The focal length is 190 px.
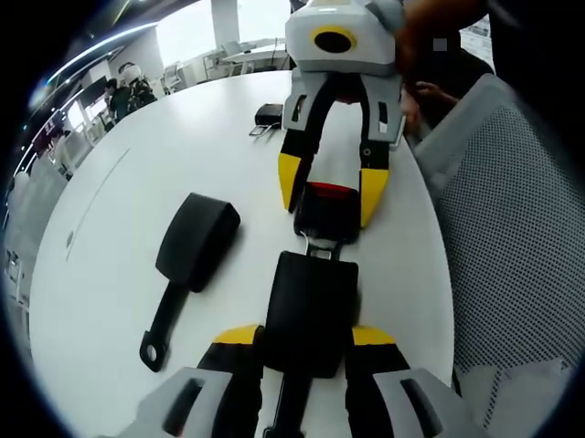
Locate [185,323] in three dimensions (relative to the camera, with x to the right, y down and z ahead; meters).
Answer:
(-0.093, 0.073, 0.122)

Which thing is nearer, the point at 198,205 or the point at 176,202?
the point at 198,205

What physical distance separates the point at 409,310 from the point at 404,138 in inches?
9.84

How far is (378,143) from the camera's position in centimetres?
12.5

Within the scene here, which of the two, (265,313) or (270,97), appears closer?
(265,313)

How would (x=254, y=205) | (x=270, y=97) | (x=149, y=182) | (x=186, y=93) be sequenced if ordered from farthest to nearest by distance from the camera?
(x=186, y=93) > (x=270, y=97) > (x=149, y=182) > (x=254, y=205)

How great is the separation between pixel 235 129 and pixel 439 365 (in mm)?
377

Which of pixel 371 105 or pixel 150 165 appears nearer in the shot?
pixel 371 105

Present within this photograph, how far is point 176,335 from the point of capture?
0.116 meters

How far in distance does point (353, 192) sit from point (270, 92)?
13.99 inches

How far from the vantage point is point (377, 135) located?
4.88 inches

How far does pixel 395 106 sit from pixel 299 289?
14.9 cm

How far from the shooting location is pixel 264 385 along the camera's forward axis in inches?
3.99

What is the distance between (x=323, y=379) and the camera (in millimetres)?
104

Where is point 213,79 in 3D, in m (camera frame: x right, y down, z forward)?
(-1.892, -3.295, 2.867)

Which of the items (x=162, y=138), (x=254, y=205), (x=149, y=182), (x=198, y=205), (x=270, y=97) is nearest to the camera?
(x=198, y=205)

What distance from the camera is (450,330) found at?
112mm

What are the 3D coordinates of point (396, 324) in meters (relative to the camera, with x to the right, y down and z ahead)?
(0.071, 0.069, 0.121)

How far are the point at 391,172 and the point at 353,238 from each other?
0.361 feet

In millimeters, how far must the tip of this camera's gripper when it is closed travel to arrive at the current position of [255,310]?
39

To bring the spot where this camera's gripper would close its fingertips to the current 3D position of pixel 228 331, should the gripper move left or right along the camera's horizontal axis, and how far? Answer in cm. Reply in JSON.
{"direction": "left", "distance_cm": 4.3}

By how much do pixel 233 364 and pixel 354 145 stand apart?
25.2 centimetres

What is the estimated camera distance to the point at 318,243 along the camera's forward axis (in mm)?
148

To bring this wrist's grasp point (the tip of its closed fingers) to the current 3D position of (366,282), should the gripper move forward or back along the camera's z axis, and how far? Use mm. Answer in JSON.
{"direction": "forward", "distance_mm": 23}

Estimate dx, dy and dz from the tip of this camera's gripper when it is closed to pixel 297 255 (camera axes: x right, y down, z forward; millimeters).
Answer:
(-6, -45, 2)

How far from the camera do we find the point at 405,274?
140mm

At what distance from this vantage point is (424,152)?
0.214m
